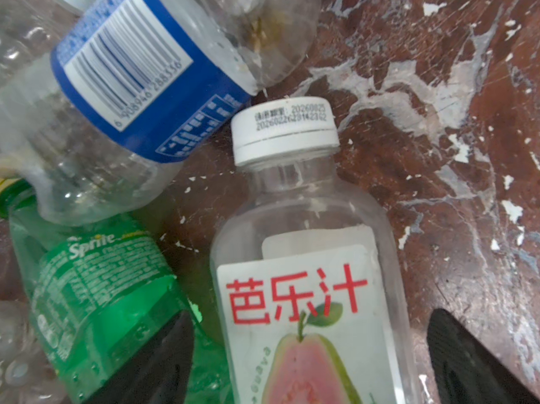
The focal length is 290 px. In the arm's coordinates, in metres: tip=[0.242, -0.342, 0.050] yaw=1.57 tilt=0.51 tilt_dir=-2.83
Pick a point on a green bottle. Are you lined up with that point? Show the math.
Green bottle: pixel (103, 290)
Going straight down, the gripper lands at: (308, 330)
Gap right in the image ≈ -0.077 m
Gap up in the image ≈ 0.008 m
Image right, in the arm's axes = (cos(yaw), sin(yaw)) = (cos(1.57), sin(1.57)) = (0.001, 1.000)
Image up, in the arm's axes = (-sin(yaw), cos(yaw)) = (-1.000, 0.001)
Move = gap right × image right + gap up × image up = -0.077 × (0.001, 1.000) + 0.008 × (-1.000, 0.001) = (-0.008, -0.077) m
Target = tip + move = (0.242, -0.342) + (-0.008, -0.077) = (0.234, -0.419) m
Distance to move = √((-0.008)² + (-0.077)²) = 0.077 m
Lined up (within 0.02 m)? 0.077 ≥ 0.02, so no
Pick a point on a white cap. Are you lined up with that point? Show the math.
White cap: pixel (287, 125)
Going straight down, the gripper lands at: (308, 330)
Gap right in the image ≈ -0.006 m
Gap up in the image ≈ 0.063 m
Image right, in the arm's axes = (cos(yaw), sin(yaw)) = (cos(1.57), sin(1.57)) = (0.001, 1.000)
Image up, in the arm's axes = (-sin(yaw), cos(yaw)) = (-1.000, 0.001)
Move = gap right × image right + gap up × image up = -0.006 × (0.001, 1.000) + 0.063 × (-1.000, 0.001) = (-0.063, -0.006) m
Target = tip + move = (0.242, -0.342) + (-0.063, -0.006) = (0.179, -0.348) m
Distance to move = √((-0.063)² + (-0.006)²) = 0.063 m
Lined up (within 0.02 m)? 0.063 ≥ 0.02, so no
